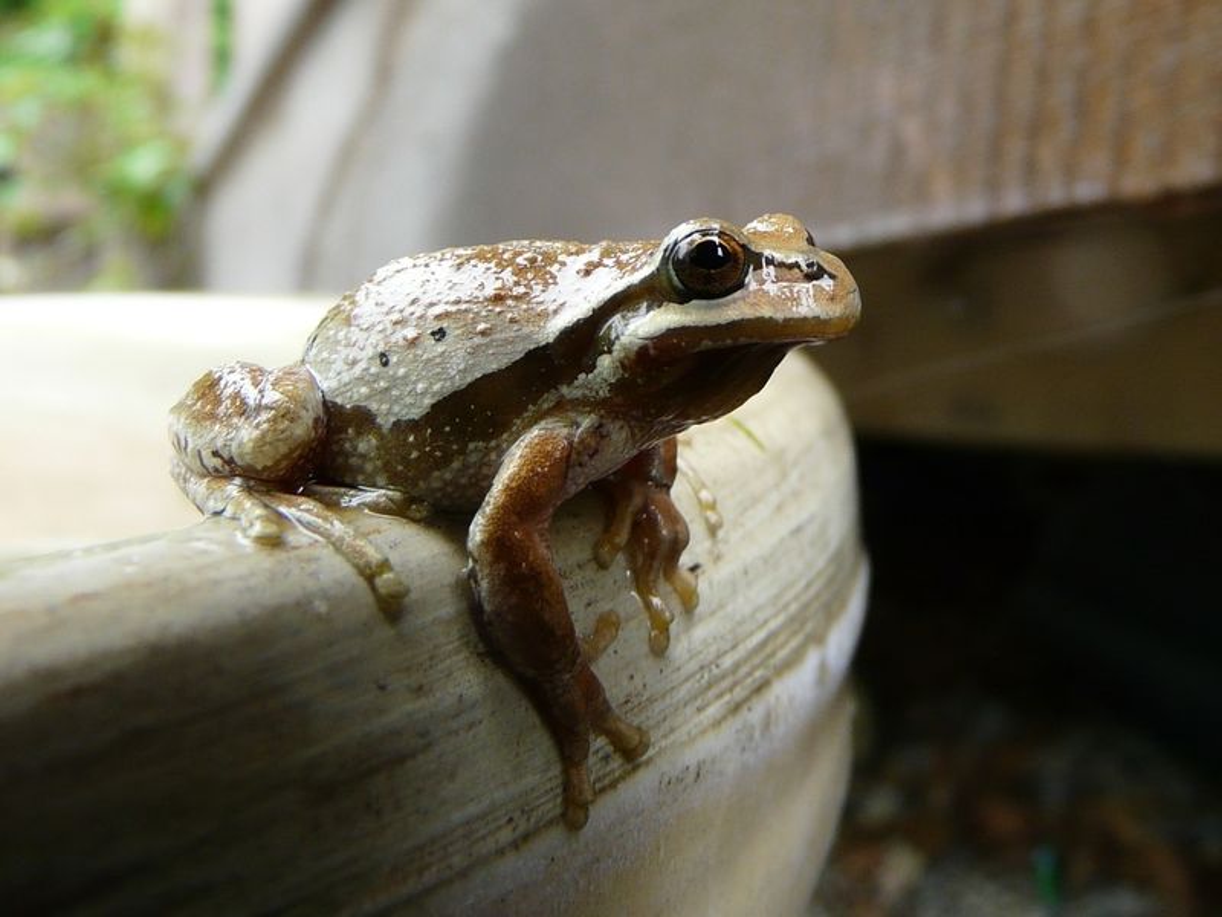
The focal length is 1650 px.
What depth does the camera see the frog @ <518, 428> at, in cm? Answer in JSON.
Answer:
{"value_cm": 9.9}
